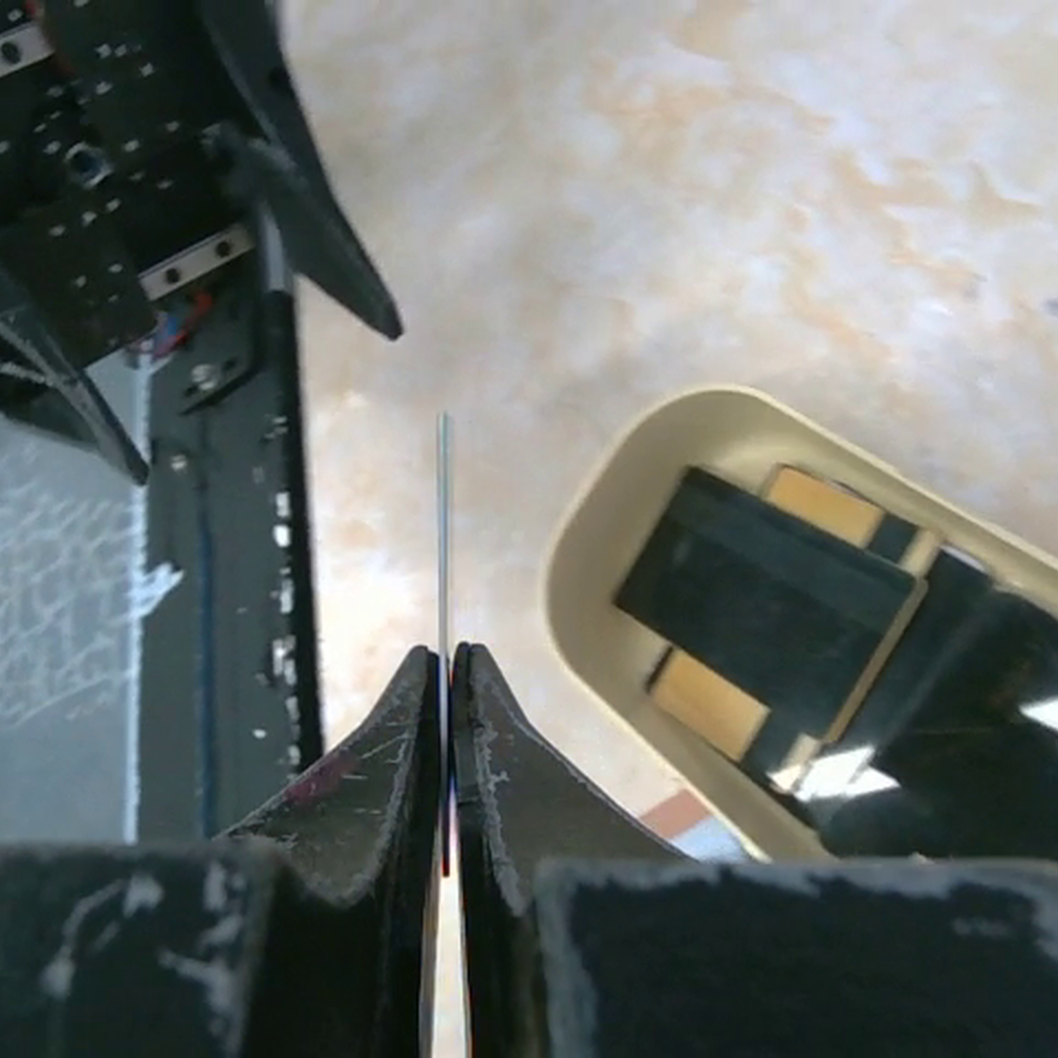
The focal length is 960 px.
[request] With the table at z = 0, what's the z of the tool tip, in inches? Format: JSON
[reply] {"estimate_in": 6.8}
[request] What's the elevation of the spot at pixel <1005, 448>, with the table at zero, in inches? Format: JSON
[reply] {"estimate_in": 0.0}
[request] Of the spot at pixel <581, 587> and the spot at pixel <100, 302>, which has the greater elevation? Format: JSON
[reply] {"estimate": "spot at pixel <100, 302>"}
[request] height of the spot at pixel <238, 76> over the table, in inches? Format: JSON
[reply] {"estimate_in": 6.2}
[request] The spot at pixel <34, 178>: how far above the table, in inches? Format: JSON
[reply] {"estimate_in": 7.2}
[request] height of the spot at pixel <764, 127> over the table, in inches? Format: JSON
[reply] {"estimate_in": 0.0}
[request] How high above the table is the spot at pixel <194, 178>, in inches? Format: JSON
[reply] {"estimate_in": 5.6}
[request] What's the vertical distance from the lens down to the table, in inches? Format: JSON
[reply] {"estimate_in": 11.2}
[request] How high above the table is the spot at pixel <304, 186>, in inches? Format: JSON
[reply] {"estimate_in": 5.3}
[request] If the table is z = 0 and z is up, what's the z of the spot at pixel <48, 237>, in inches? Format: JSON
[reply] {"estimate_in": 6.9}
